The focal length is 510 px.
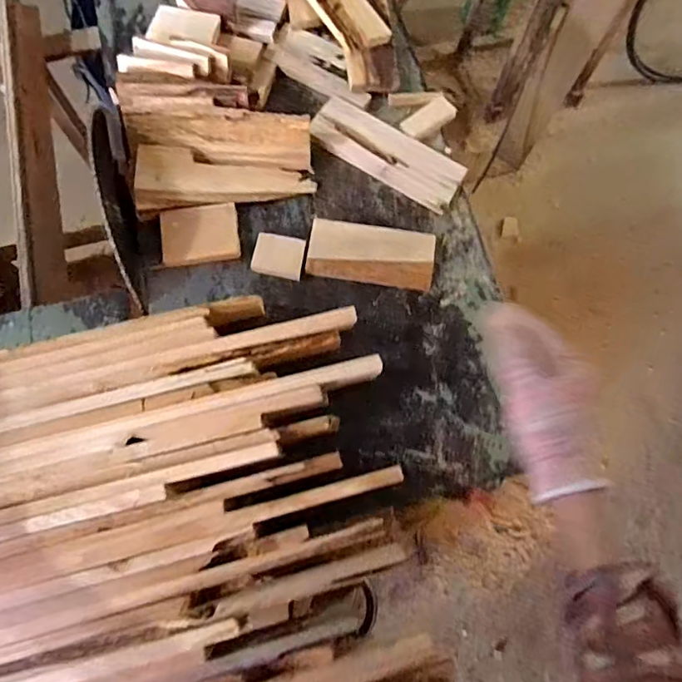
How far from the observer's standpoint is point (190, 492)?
1.529ft

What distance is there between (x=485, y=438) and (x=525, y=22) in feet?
3.917

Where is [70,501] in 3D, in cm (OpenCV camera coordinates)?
(-24.6, 14.6, 46.0)

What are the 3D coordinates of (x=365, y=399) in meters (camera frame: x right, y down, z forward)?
(0.027, 0.065, 0.561)

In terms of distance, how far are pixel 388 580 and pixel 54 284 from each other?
98.8 centimetres

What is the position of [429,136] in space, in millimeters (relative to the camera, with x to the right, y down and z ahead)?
(116, -267, 660)

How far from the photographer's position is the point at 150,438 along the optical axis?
1.575 ft

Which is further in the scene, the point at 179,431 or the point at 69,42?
the point at 69,42

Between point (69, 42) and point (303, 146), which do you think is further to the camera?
point (69, 42)

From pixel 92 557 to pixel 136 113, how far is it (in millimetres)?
481

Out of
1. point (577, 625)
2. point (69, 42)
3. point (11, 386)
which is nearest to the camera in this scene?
point (577, 625)

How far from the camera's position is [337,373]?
508 millimetres

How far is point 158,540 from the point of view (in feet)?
1.494

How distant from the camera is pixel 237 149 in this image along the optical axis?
2.026 ft

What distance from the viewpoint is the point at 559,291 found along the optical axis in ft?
4.552

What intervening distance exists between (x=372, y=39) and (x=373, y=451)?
1.736 feet

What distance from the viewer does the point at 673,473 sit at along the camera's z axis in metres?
1.295

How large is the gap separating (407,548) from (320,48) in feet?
3.475

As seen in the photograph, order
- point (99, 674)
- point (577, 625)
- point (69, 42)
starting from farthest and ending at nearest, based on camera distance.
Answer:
point (69, 42), point (99, 674), point (577, 625)

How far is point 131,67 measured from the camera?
2.017 ft

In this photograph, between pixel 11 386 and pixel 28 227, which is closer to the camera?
pixel 11 386

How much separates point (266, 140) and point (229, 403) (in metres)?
0.327

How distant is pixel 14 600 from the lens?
1.443ft
